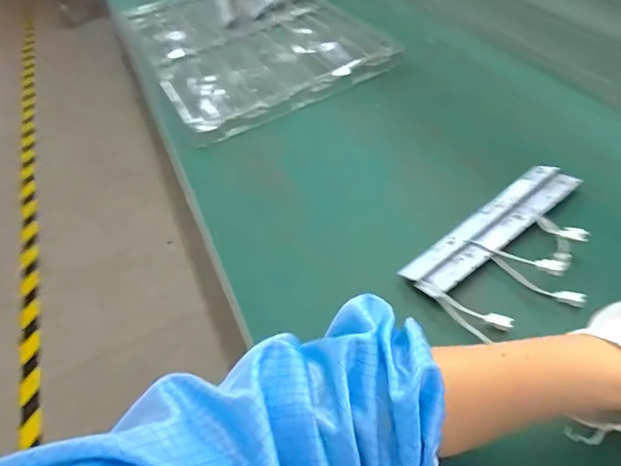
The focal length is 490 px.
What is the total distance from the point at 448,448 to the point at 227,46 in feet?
2.265

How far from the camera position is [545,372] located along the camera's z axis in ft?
0.821

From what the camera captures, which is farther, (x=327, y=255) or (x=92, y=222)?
(x=92, y=222)

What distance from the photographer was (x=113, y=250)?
59.67 inches

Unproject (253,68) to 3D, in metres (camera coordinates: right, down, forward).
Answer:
(-0.082, -0.249, 0.745)

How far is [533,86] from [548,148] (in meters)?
0.084

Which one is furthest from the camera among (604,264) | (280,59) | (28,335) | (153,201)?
(153,201)

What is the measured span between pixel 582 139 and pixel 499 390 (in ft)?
1.590

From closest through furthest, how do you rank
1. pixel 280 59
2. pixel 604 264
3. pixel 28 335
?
pixel 604 264, pixel 280 59, pixel 28 335

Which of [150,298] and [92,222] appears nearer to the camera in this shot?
[150,298]

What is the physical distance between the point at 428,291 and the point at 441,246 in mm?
53

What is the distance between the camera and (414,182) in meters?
0.627

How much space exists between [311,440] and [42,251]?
1595mm

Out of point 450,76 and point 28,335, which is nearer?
point 450,76

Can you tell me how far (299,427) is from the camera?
25.0 cm

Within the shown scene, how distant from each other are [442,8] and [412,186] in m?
0.307

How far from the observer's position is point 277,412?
258 mm

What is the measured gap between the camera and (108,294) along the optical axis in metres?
1.454

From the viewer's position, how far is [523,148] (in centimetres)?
62.6

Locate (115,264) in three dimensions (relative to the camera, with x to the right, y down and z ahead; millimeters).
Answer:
(-558, 92, 1492)

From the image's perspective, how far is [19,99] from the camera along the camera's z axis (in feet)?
6.932

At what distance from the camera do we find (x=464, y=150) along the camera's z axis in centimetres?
62.8

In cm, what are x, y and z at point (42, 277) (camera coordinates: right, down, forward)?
(-78.7, 13.3, 155.4)
